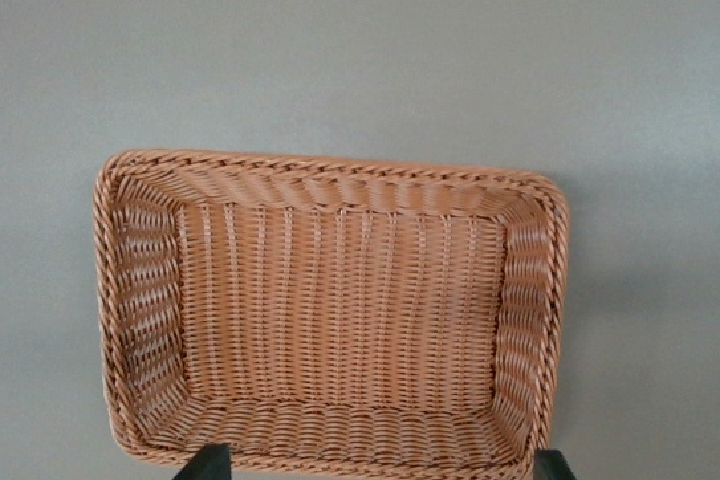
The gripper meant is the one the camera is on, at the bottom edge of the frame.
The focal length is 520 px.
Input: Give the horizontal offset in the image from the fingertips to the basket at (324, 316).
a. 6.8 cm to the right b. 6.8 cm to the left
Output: b. 6.8 cm to the left
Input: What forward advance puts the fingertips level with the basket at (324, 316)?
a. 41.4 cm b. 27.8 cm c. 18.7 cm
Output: b. 27.8 cm
